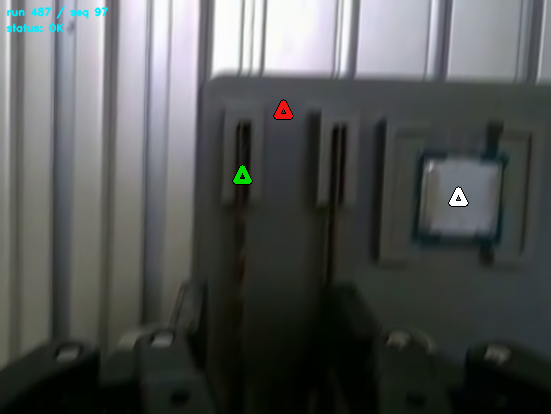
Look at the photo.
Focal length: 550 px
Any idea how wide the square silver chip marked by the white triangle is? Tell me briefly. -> 1.3 inches wide.
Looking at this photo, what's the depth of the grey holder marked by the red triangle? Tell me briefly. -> 8.8 inches from the camera.
